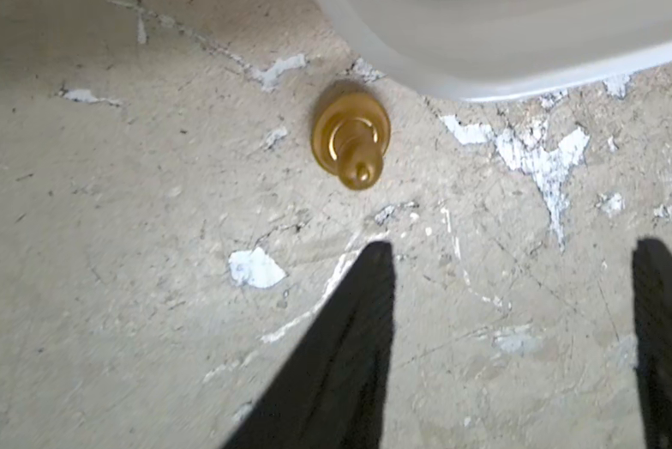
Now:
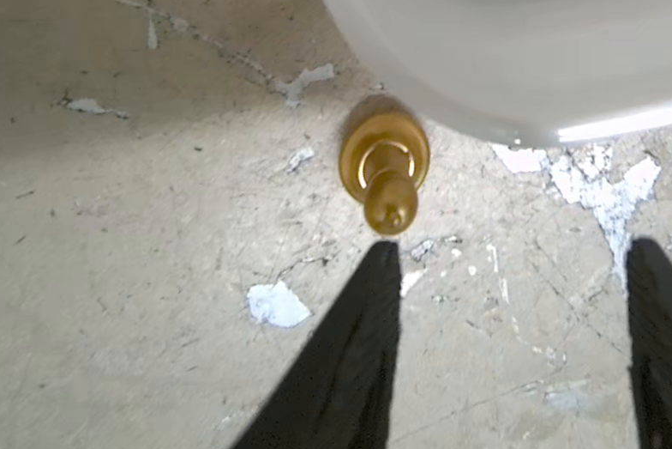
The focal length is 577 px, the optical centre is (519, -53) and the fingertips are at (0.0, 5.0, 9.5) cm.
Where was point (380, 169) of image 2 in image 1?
[347, 140]
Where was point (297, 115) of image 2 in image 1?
[272, 99]
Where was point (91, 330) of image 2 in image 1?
[86, 298]
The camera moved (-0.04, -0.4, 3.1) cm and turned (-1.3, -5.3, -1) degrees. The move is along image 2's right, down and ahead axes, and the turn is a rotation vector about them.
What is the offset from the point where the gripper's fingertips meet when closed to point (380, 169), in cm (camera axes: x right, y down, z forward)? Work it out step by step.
In image 1: (347, 140)
Lens distortion: small
Without the rotation = (347, 140) rotated by (1.3, 5.3, 1) degrees = (402, 119)
Shift in y = 119 - 169 = -50 px
Pixels from centre = 119 - (-53) = 172 px
Depth = (focal length × move down - pixels from centre × move ahead) / shift = (577 × (-0.4) - 172 × 3.1) / (-50) = (-230.8 - 533.2) / (-50) = -764 / (-50) = 15.3 cm
Right of the camera ≈ -3.7 cm
Down from the camera ≈ 5.5 cm
Offset = (right, down, depth) - fingertips = (-3.7, 5.5, 15.3) - (0.0, 5.0, 9.5) = (-3.7, 0.5, 5.8) cm
Between the fingers? no
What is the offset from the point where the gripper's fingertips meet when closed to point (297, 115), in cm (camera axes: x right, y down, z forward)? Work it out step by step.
In image 1: (272, 99)
Lens distortion: small
Without the rotation = (272, 99) rotated by (1.3, 5.3, 1) degrees = (332, 76)
Shift in y = 76 - 115 = -39 px
Pixels from centre = 76 - (-53) = 129 px
Depth = (focal length × move down - pixels from centre × move ahead) / shift = (577 × (-0.4) - 129 × 3.1) / (-39) = (-230.8 - 399.9) / (-39) = -630.7 / (-39) = 16.2 cm
Right of the camera ≈ -6.2 cm
Down from the camera ≈ 4.4 cm
Offset = (right, down, depth) - fingertips = (-6.2, 4.4, 16.2) - (0.0, 5.0, 9.5) = (-6.2, -0.6, 6.7) cm
Between the fingers? no
